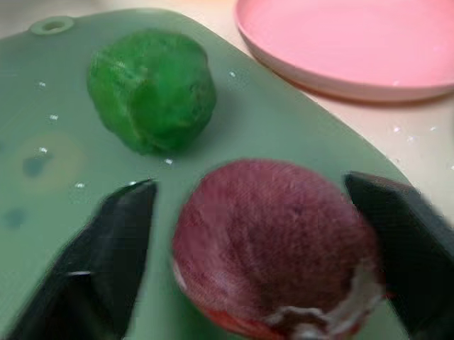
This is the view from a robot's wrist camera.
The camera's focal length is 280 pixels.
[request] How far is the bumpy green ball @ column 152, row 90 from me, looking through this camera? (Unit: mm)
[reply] 113 mm
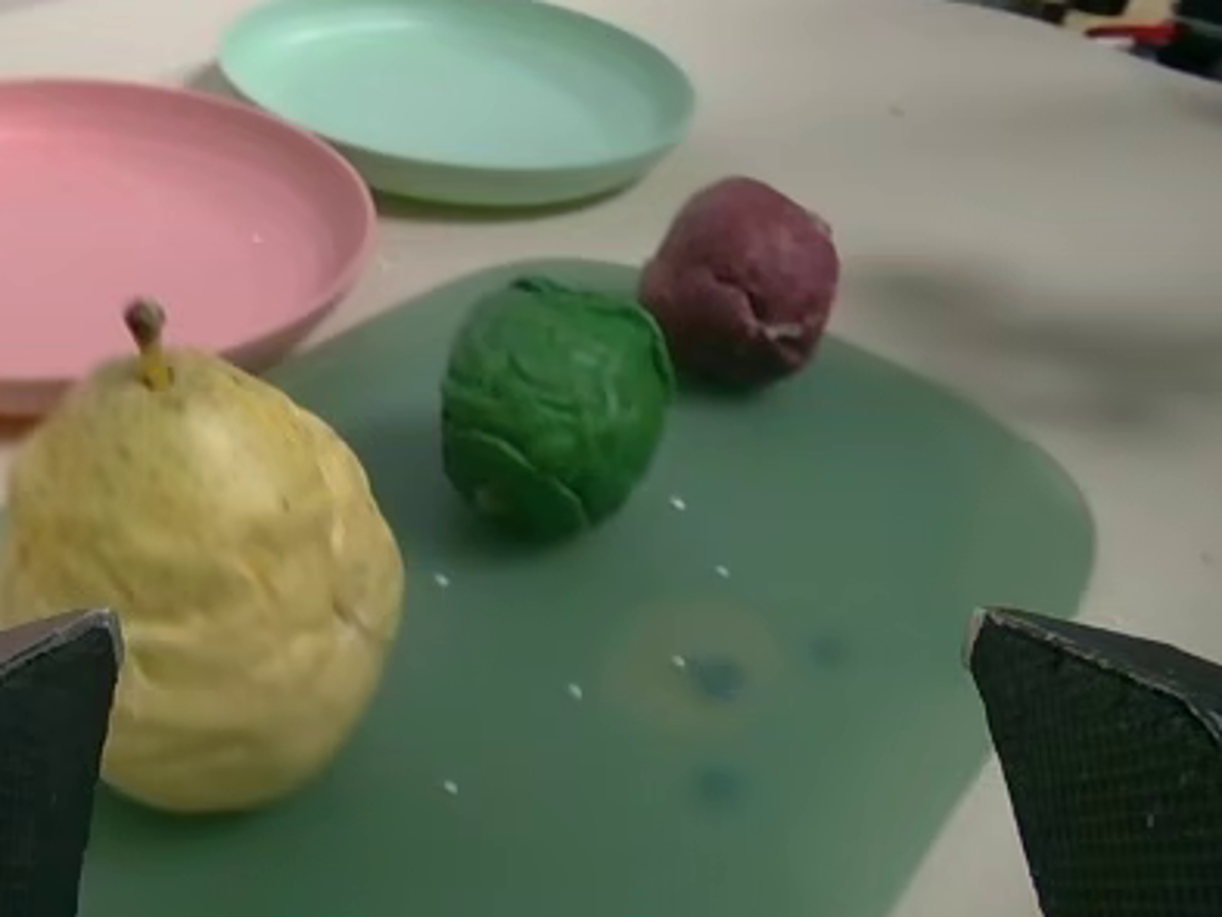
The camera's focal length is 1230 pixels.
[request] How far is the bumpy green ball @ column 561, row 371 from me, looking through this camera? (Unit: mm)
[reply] 266 mm
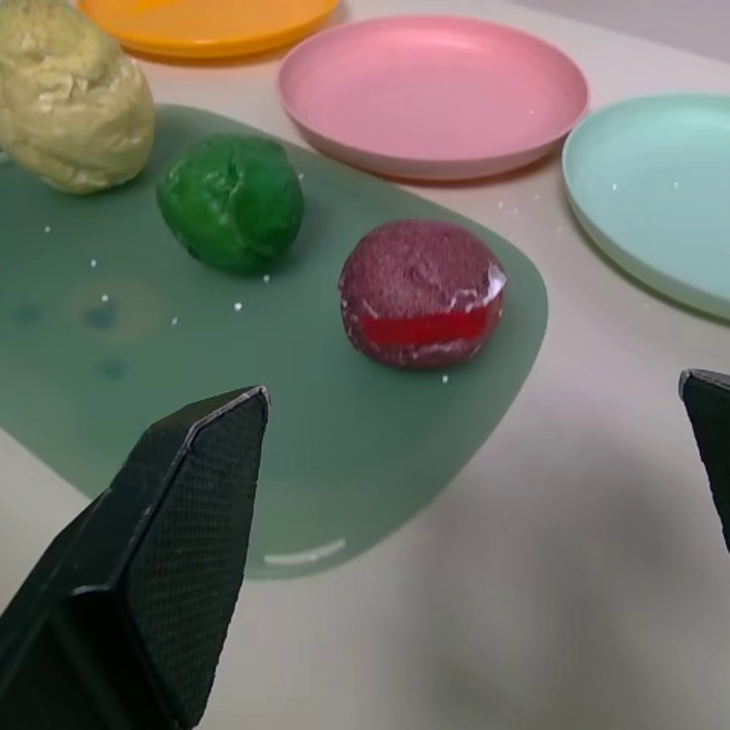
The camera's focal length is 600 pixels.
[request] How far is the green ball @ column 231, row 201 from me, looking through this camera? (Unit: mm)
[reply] 233 mm
